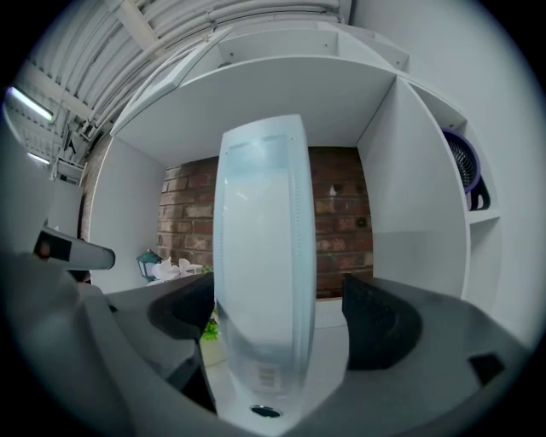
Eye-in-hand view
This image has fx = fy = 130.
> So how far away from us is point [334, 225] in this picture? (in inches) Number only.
15.1
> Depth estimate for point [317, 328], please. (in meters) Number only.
0.243
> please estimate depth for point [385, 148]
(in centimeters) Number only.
20.1
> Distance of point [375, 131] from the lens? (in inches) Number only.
8.5
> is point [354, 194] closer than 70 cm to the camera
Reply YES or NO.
YES
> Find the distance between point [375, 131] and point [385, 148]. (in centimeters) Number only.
5.6
